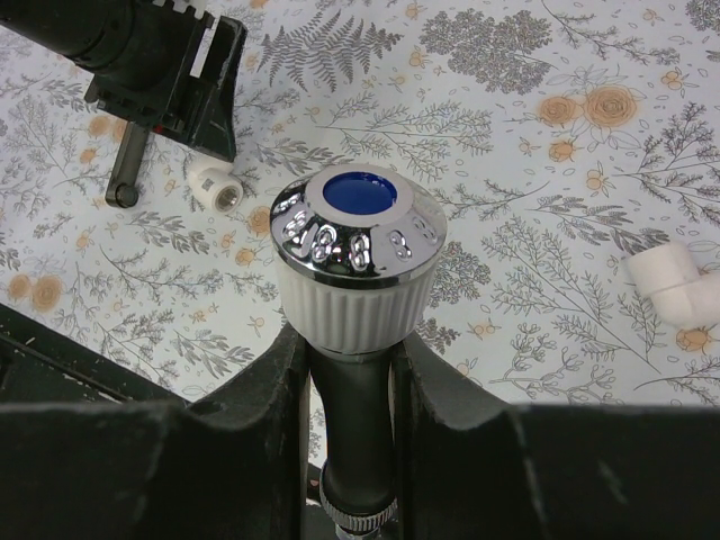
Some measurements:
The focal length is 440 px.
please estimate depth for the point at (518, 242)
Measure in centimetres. 35.8 centimetres.
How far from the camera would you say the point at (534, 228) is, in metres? 0.357 metres.
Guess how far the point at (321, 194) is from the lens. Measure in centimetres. 9.2 centimetres.
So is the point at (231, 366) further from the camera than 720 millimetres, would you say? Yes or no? No.
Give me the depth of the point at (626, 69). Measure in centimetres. 37.2 centimetres.
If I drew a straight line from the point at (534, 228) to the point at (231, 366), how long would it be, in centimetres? 28.5 centimetres.
